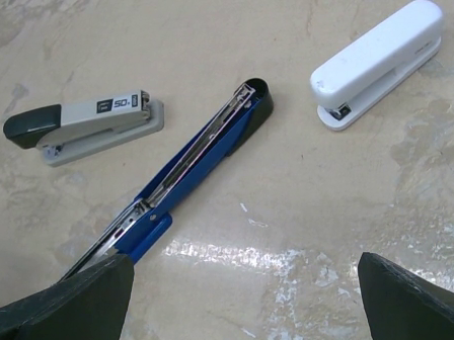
Give the straight-line distance between the white stapler near (355, 79) and the tool tip.
A. 14 in
B. 7 in
C. 28 in
=> B. 7 in
left or right of the gripper, the grey stapler near (71, 132)?
A. left
B. right
=> A. left
State whether the blue stapler near (134, 231) appears left or right of the gripper.
A. right
B. left
=> B. left
Along the gripper's pointing direction, would the blue stapler near (134, 231) lie beyond a 8 in advance?
A. No
B. Yes
=> A. No
